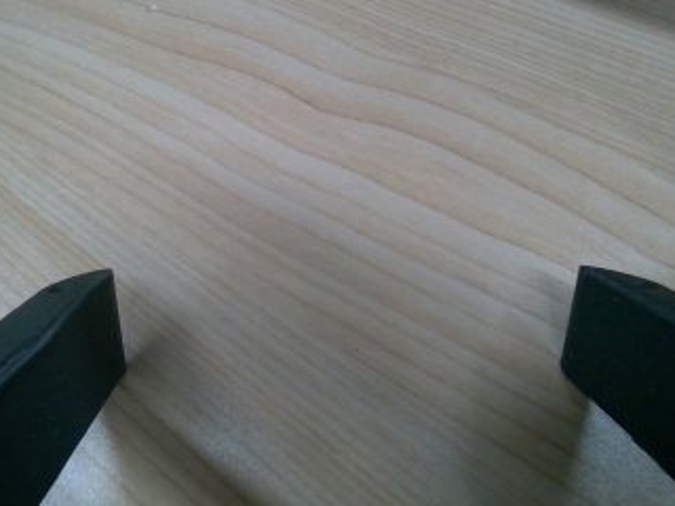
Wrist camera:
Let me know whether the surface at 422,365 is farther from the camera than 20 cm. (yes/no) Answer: no
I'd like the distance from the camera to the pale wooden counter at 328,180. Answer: 13.0 cm
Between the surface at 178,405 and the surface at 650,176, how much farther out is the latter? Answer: 3.9 cm
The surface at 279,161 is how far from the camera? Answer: 13.2 cm
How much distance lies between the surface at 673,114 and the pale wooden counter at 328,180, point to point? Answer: 11.1 cm
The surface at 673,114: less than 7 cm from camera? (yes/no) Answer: no
